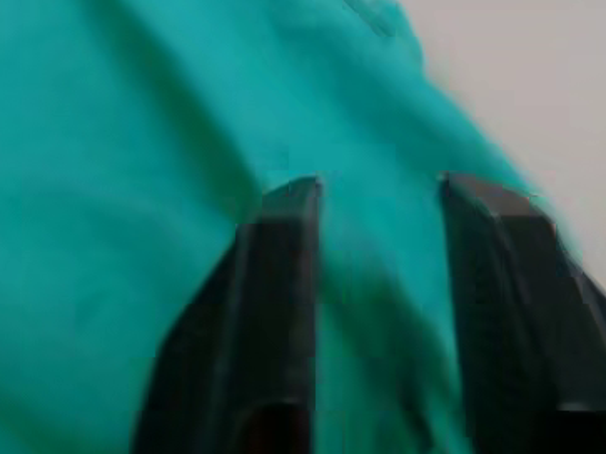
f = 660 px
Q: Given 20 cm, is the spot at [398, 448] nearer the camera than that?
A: yes
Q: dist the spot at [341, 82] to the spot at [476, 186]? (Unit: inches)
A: about 3.2 in
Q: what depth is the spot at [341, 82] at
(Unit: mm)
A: about 160 mm
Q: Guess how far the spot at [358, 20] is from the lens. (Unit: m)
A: about 0.171 m
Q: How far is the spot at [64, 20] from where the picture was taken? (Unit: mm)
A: about 188 mm
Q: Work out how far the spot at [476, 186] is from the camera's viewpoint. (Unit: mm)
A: about 86 mm
